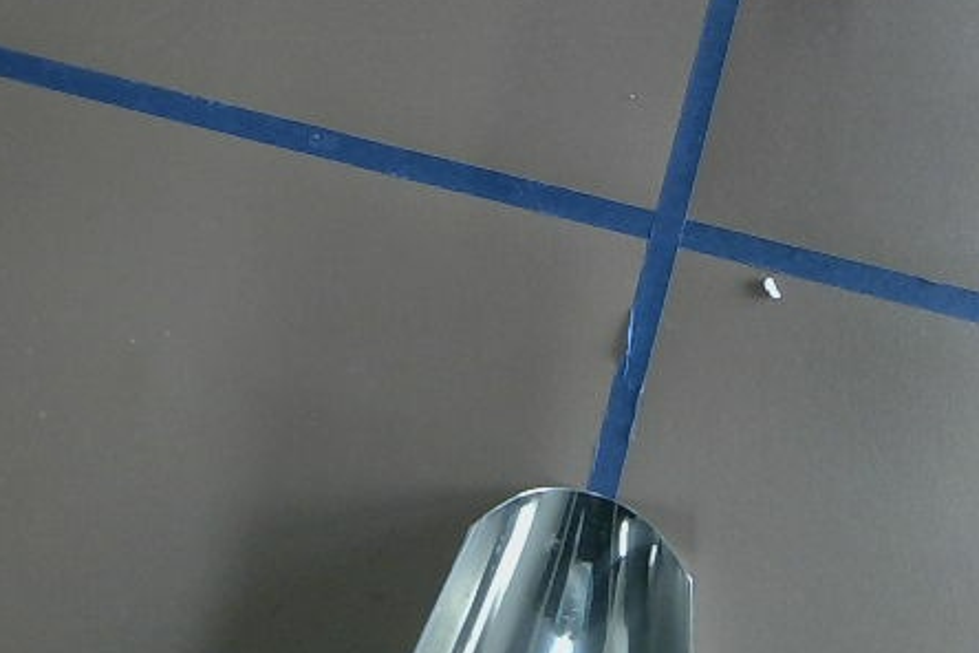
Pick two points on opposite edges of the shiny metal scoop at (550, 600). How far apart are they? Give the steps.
Physical size: about 7.8 cm
Edge pixels: (437, 600), (691, 600)
Size in pixels = 691 - 437 = 254 px
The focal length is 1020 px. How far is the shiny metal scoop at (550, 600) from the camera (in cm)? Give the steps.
Distance = focal length * physical size / size in pixels = 1020 * 7.8 / 254 = 31.3 cm
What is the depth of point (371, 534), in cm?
33.1
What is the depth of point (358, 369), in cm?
33.8
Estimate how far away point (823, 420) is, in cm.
33.5
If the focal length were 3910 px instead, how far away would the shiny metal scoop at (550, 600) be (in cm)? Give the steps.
Distance = focal length * physical size / size in pixels = 3910 * 7.8 / 254 = 120.1 cm
